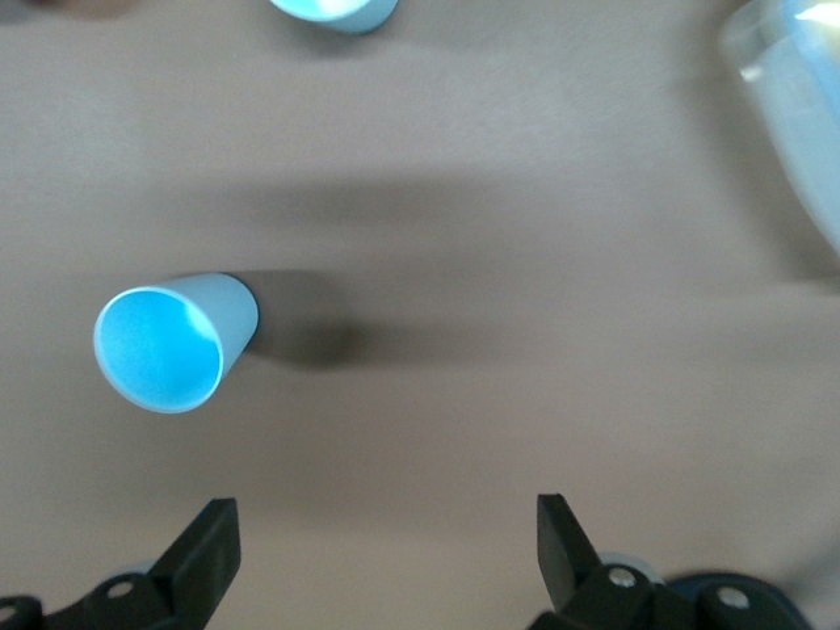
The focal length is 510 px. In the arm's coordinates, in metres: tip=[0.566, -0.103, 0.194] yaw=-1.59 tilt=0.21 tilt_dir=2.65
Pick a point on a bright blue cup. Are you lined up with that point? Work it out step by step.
Bright blue cup: pixel (171, 337)
Going straight down, the gripper lands at: (432, 318)
Gap right in the picture ≈ -0.181 m
Gap up in the picture ≈ -0.011 m
Picture right, in the arm's axes = (cos(yaw), sin(yaw)) = (cos(-1.59), sin(-1.59)) = (-0.019, -1.000)
Picture up, in the arm's axes = (-sin(yaw), cos(yaw)) = (1.000, -0.019)
Move = gap right × picture right + gap up × picture up = -0.181 × (-0.019, -1.000) + (-0.011) × (1.000, -0.019) = (-0.008, 0.181) m
New position = tip + move = (0.566, -0.103) + (-0.008, 0.181) = (0.558, 0.078) m
Distance to move = √((-0.008)² + 0.181²) = 0.181 m
Lined up (within 0.02 m)? 0.181 ≥ 0.02, so no
